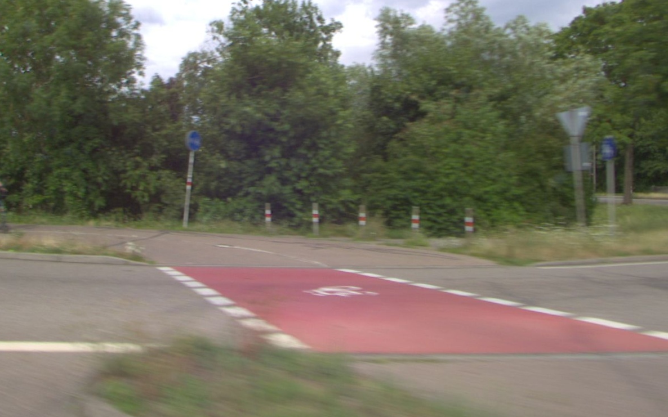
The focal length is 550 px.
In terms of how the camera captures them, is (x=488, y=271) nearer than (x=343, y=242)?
Yes

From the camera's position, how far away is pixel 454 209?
18.1 metres

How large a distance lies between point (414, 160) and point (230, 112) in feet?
18.9

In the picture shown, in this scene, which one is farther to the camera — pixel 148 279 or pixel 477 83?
pixel 477 83

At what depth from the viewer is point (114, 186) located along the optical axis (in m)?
17.6

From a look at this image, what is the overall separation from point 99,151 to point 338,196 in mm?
8819

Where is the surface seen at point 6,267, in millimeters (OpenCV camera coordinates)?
(-5970, 1056, 9470)

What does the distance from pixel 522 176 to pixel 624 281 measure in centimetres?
1100

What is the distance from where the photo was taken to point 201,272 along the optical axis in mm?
9582

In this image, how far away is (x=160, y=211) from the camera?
18340mm

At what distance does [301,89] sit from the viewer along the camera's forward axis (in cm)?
1784

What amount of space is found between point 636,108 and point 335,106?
10260 millimetres

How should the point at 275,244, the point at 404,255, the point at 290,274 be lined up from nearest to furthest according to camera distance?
1. the point at 290,274
2. the point at 404,255
3. the point at 275,244

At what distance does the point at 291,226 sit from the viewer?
17012 mm

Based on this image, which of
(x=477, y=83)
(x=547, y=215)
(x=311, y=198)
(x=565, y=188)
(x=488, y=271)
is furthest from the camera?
(x=565, y=188)

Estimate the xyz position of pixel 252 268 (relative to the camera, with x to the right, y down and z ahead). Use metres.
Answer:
(-1.55, 1.09, 10.40)

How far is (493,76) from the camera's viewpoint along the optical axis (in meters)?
24.9

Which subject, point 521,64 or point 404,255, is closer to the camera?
point 404,255

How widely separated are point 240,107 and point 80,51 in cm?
566

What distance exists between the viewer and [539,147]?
20.9m

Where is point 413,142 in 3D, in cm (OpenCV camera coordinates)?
(254, -208, 1847)

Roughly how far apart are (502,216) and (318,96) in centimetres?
687

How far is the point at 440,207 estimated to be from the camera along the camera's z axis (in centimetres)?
1806
